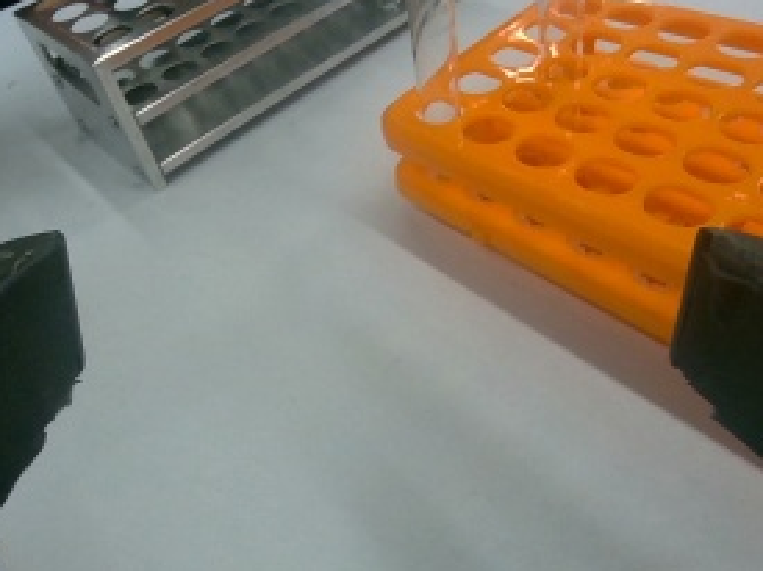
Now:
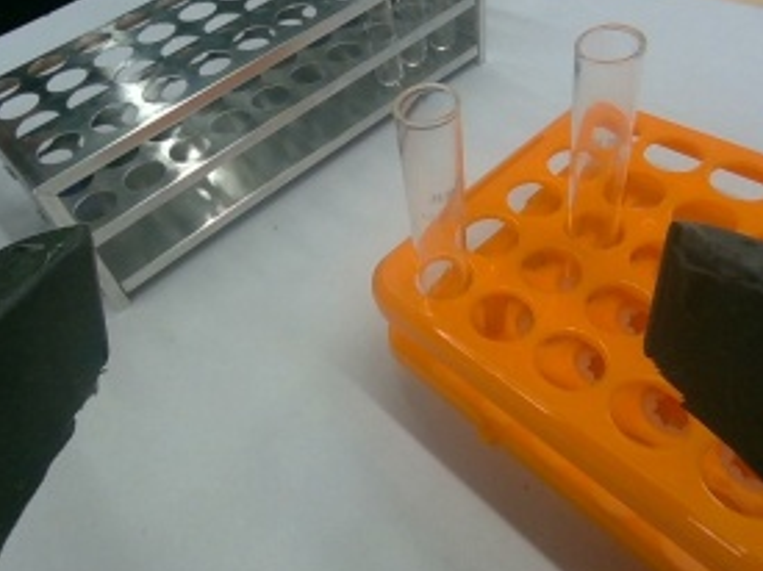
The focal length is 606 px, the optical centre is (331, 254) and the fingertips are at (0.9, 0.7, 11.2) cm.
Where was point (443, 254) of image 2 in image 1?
[441, 96]
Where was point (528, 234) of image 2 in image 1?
[509, 78]
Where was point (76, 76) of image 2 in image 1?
out of view
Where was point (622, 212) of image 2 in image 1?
[585, 56]
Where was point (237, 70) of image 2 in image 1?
out of view
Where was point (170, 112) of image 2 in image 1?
[204, 6]
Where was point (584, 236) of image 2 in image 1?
[554, 73]
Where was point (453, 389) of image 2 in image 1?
[457, 209]
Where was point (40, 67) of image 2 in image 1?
out of view
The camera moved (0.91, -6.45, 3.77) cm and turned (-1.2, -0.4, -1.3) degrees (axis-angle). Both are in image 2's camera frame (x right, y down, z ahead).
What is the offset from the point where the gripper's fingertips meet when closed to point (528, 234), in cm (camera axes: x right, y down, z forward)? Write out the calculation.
Same point in image 1: (509, 78)
Lens distortion: small
With the camera's turn undone = (509, 78) rotated by (1.2, 0.4, 1.3) degrees = (519, 68)
Shift in y = 68 - 234 = -166 px
Pixels from centre = 68 - 254 = -186 px
Depth = (focal length · move down - pixels from centre · move ahead) / shift = (606 · (-6.45) - (-186) · 3.77) / (-166) = (-3908.7 - (-701.22)) / (-166) = -3207.48 / (-166) = 19.3 cm
Right of the camera = (x - centre x) · depth / focal length = (528 - 331) · 19.3 / 606 = 6.3 cm
Down from the camera = (y - centre y) · depth / focal length = (234 - 254) · 19.3 / 606 = -0.6 cm
From the fingertips = (right, down, depth) - fingertips = (6.3, -0.6, 19.3) - (0.9, 0.7, 11.2) = (5.4, -1.3, 8.1) cm
If I closed now, would that point be between the fingertips? no
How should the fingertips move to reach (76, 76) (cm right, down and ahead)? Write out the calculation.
Same point in image 1: out of view, so can't triangulate
Depth by eye ≈ 26.3 cm
Right of the camera ≈ -11.2 cm
Down from the camera ≈ -7.8 cm
From the fingertips = (right, down, depth) - fingertips = (-11.2, -7.8, 26.3) - (0.9, 0.7, 11.2) = (-12.1, -8.5, 15.1) cm
If I closed now, would that point be between the fingertips? no
